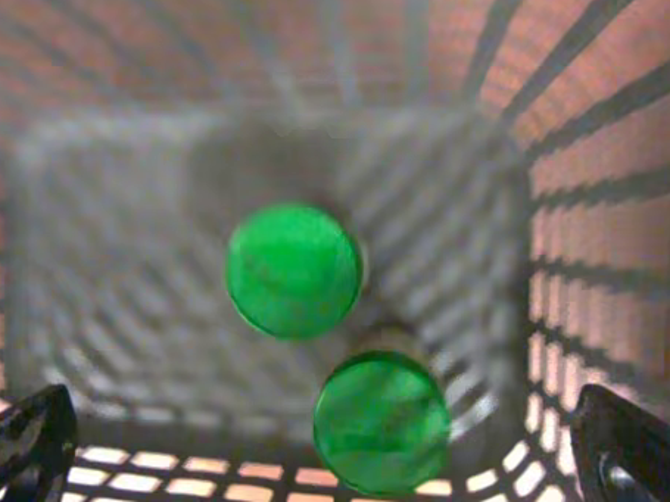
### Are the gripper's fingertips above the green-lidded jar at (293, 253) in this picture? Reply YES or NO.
NO

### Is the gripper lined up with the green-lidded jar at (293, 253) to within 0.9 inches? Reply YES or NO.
NO

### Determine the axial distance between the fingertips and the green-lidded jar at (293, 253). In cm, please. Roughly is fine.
About 13 centimeters

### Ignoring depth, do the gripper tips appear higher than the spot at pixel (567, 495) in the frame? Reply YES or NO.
YES

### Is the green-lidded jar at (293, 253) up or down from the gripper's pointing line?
Down

